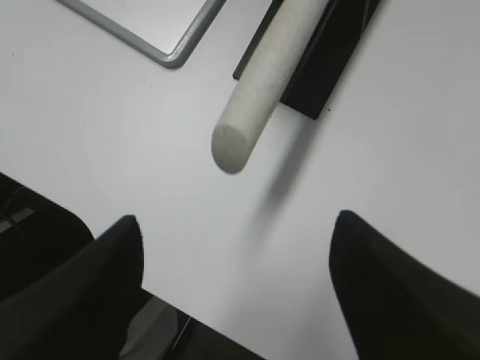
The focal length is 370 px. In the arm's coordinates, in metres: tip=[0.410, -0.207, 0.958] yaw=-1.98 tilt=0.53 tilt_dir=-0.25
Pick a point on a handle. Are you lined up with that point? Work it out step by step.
Handle: at (262, 84)
Where the gripper would land: (253, 219)
Error right in the image ≈ 0.009 m
Error up in the image ≈ 0.063 m
Image right, in the arm's axes = (cos(yaw), sin(yaw)) = (cos(-1.98), sin(-1.98)) = (-0.398, -0.917)
Image up, in the arm's axes = (-sin(yaw), cos(yaw)) = (0.917, -0.398)
Move = error right × image right + error up × image up = 0.009 × (-0.398, -0.917) + 0.063 × (0.917, -0.398) = (0.054, -0.033) m
Goal = tip + move = (0.410, -0.207) + (0.054, -0.033) = (0.464, -0.240) m
Distance to move = √(0.054² + (-0.033)²) = 0.063 m
Lined up (within 0.02 m)? 0.063 ≥ 0.02, so no
